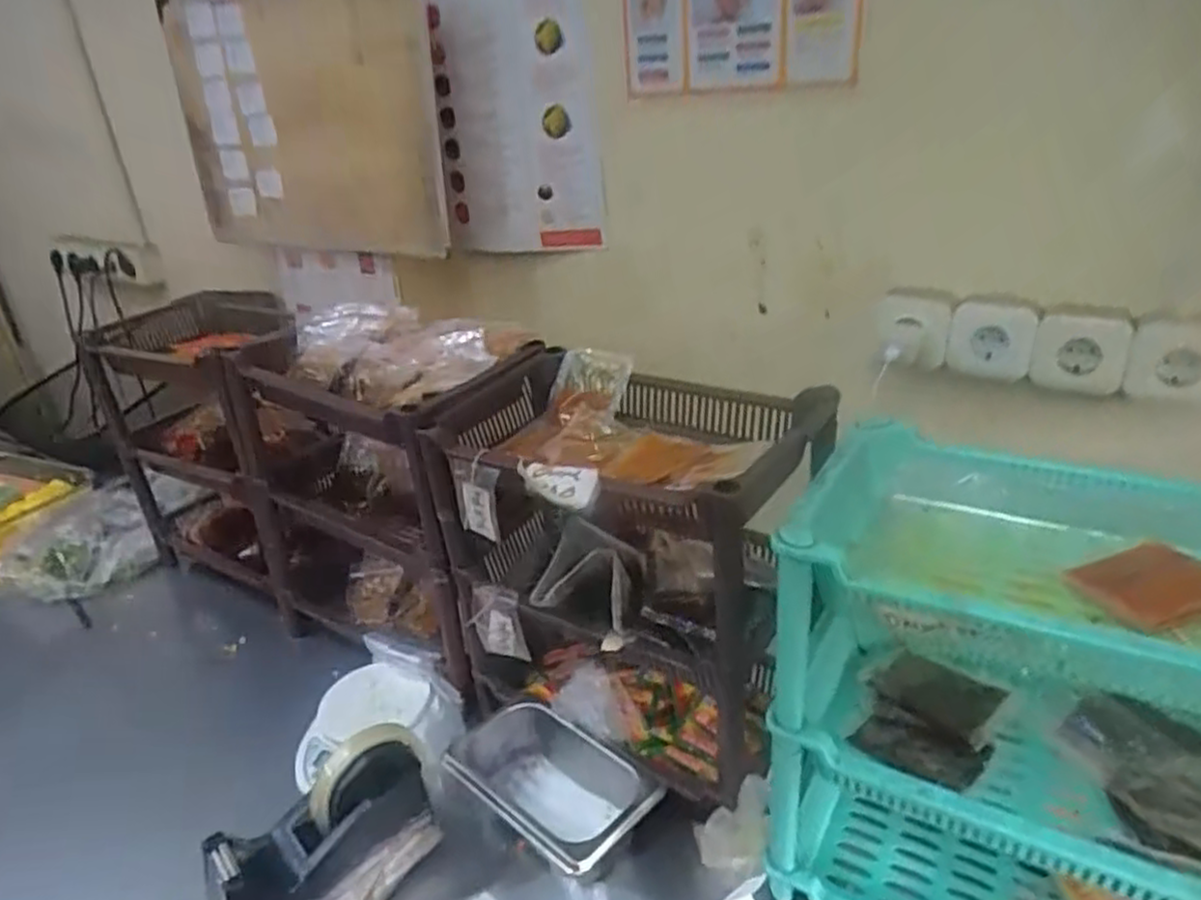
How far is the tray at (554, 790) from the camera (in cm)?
63.3
